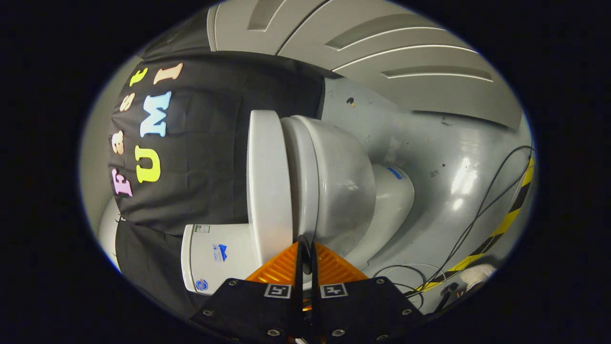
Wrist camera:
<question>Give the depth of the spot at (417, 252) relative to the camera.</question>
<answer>Around 0.314 meters.</answer>
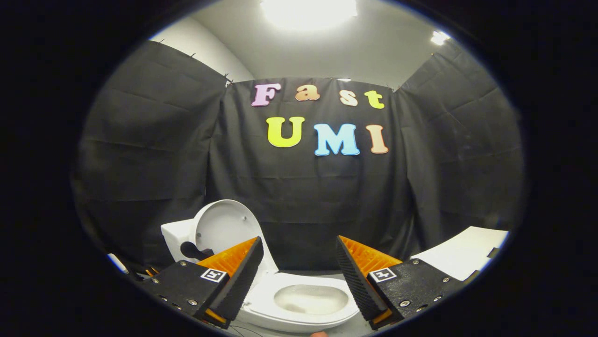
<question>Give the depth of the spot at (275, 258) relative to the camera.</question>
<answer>Around 1.099 meters.</answer>
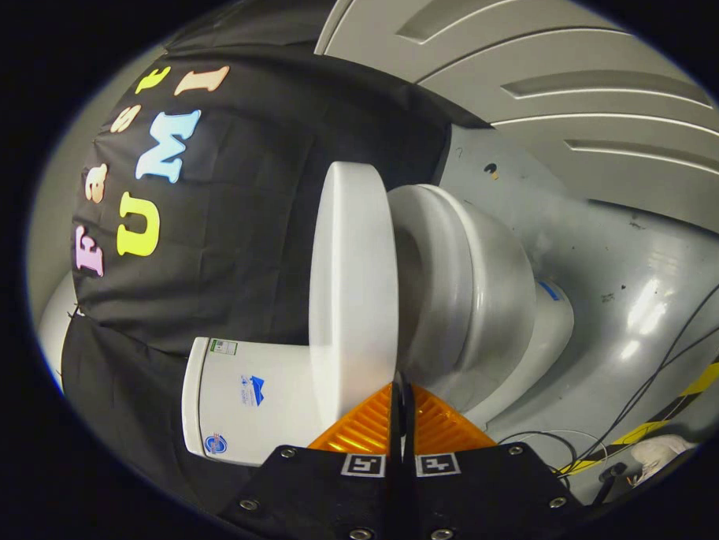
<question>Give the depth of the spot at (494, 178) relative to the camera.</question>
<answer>Around 0.644 meters.</answer>
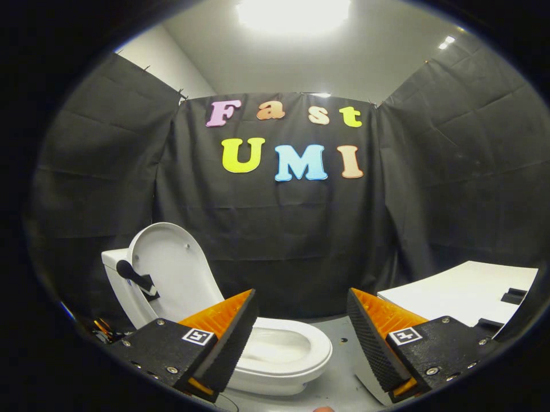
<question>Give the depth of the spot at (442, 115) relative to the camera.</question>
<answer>Around 0.629 meters.</answer>
